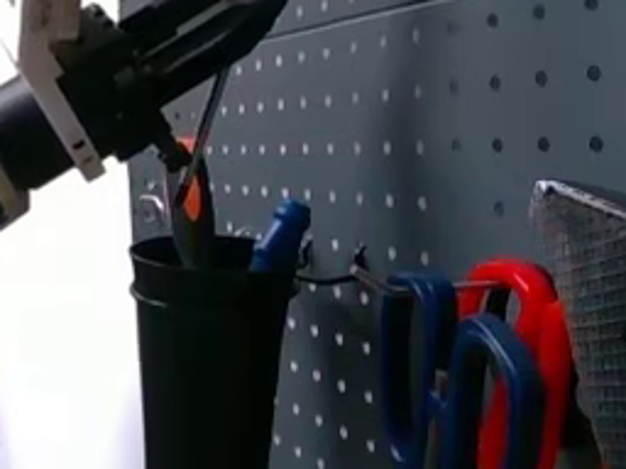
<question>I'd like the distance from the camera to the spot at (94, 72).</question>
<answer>37.7 centimeters</answer>
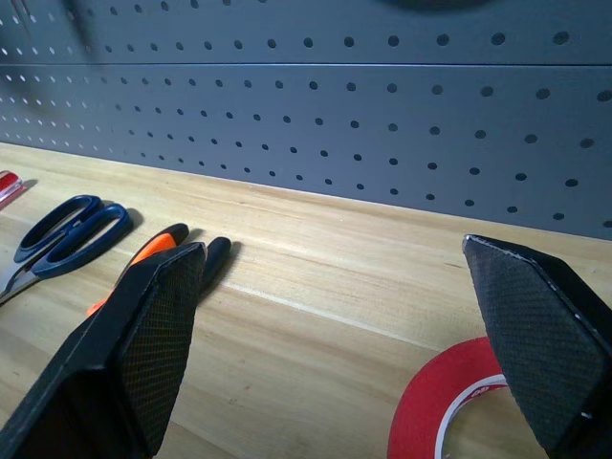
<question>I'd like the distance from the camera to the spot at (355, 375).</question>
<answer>19.2 centimeters</answer>
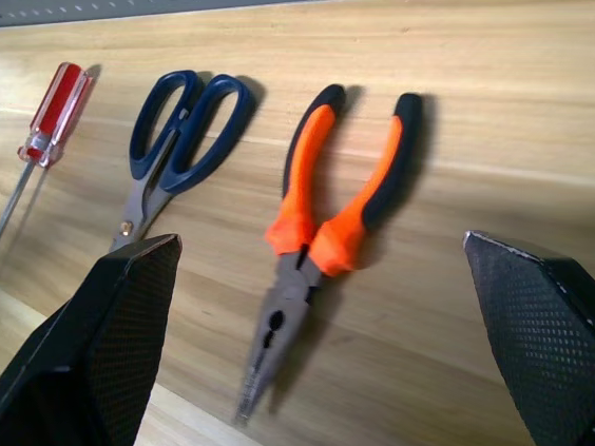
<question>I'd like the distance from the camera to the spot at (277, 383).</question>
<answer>18.5 centimeters</answer>
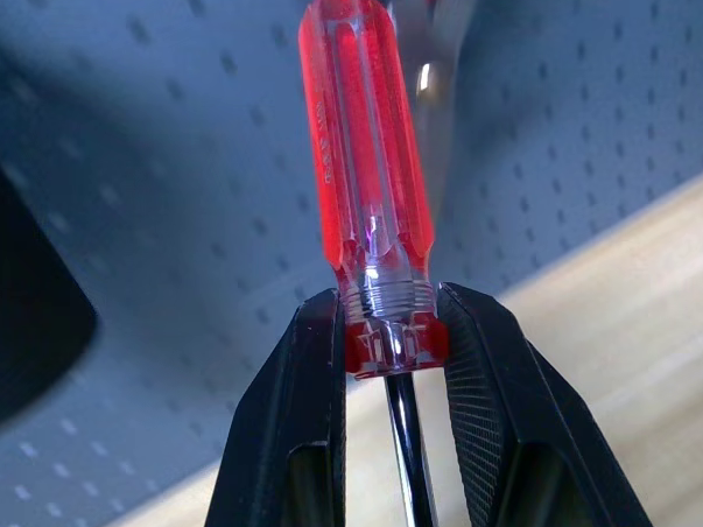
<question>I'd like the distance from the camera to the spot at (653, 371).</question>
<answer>25.5 centimeters</answer>
